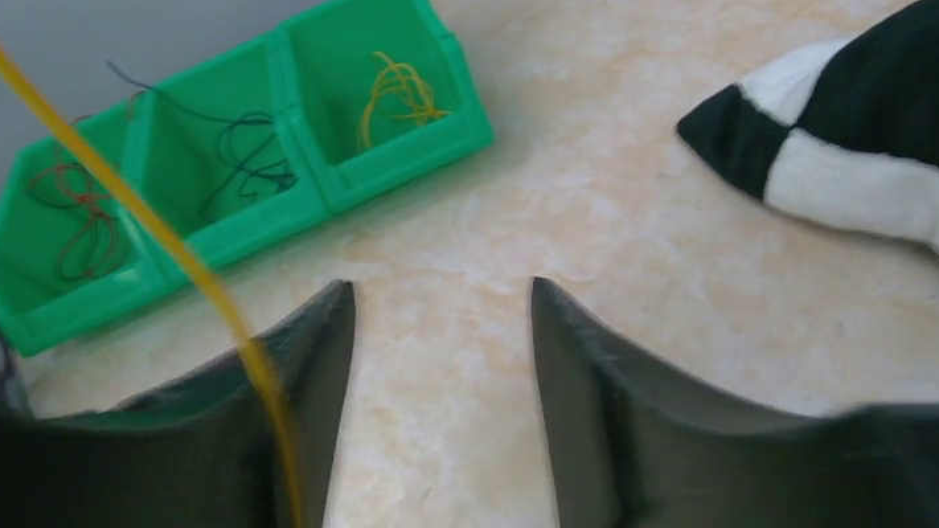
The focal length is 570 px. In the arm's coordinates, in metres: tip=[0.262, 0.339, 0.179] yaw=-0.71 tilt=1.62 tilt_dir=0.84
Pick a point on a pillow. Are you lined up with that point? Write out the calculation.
Pillow: at (861, 134)
Spot straight below the gripper: (550, 491)
Gap right in the image ≈ 0.168 m
Gap up in the image ≈ 0.113 m
Image right, in the arm's axes = (cos(yaw), sin(yaw)) = (cos(-0.71), sin(-0.71)) = (0.758, -0.652)
Image up, in the arm's axes = (-sin(yaw), cos(yaw)) = (0.652, 0.758)
Move = gap right × image right + gap up × image up = 0.168 × (0.758, -0.652) + 0.113 × (0.652, 0.758) = (0.201, -0.024) m
New position = tip + move = (0.262, 0.339) + (0.201, -0.024) = (0.463, 0.315) m
Length of the move = √(0.201² + (-0.024)²) = 0.202 m
Lined up (within 0.02 m)? 0.202 ≥ 0.02, so no
